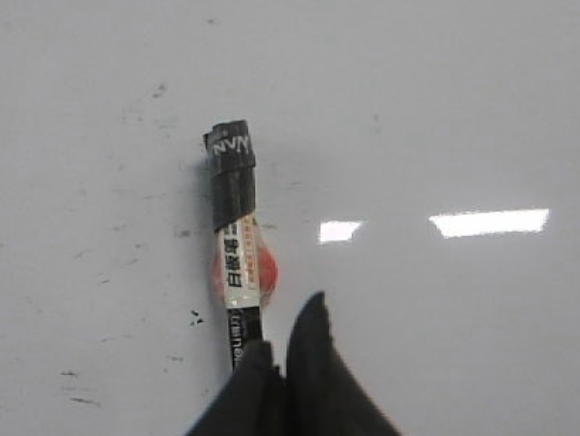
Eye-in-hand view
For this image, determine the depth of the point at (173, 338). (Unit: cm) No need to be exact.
32 centimeters
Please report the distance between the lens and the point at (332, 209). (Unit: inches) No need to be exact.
13 inches
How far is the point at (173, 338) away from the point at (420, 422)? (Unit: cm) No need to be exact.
12 centimeters
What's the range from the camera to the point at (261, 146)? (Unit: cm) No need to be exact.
33 centimeters
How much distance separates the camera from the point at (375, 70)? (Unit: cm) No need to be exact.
33 centimeters
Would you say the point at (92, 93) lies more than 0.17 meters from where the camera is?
yes
